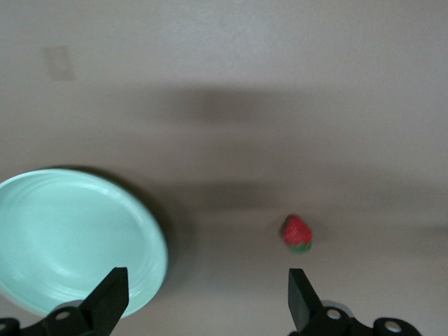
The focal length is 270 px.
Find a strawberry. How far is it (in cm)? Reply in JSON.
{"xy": [297, 234], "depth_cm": 29.6}
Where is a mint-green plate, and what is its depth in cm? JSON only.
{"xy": [72, 227], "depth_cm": 30.2}
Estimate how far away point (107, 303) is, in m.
0.124
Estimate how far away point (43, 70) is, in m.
0.247
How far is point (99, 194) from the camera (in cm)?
28.6
